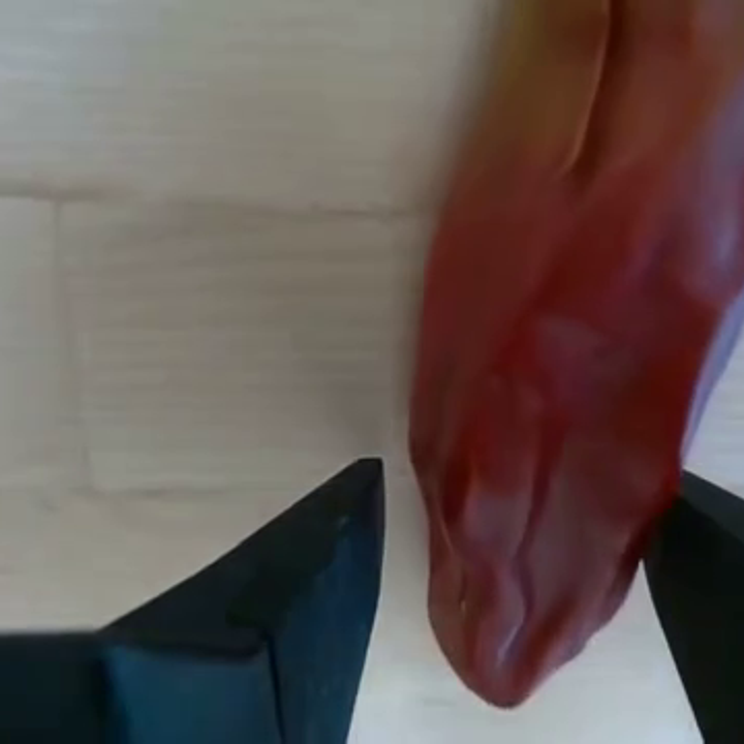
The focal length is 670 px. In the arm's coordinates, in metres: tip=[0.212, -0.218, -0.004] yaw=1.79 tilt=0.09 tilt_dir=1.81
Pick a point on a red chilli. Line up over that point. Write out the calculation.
Red chilli: pixel (592, 311)
Going straight down, the gripper lands at: (518, 479)
Gap right in the picture ≈ 0.006 m
Gap up in the picture ≈ 0.032 m
Picture right, in the arm's axes = (cos(yaw), sin(yaw)) = (cos(1.79), sin(1.79)) = (-0.217, 0.976)
Picture up, in the arm's axes = (-sin(yaw), cos(yaw)) = (-0.976, -0.217)
Move = gap right × picture right + gap up × picture up = 0.006 × (-0.217, 0.976) + 0.032 × (-0.976, -0.217) = (-0.033, -0.001) m
Target = tip + move = (0.212, -0.218) + (-0.033, -0.001) = (0.179, -0.219) m
Length of the move = √((-0.033)² + (-0.001)²) = 0.033 m
Lined up before moving (within 0.02 m)? 0.033 ≥ 0.02, so no
